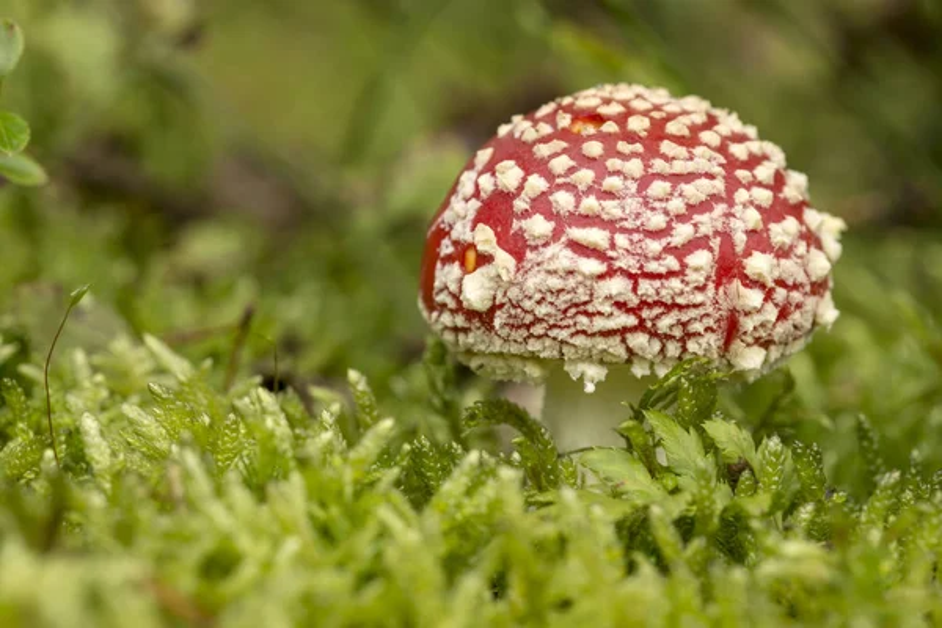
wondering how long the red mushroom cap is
0.059 metres
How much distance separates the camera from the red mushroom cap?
0.187 metres
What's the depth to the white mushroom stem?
0.216 metres
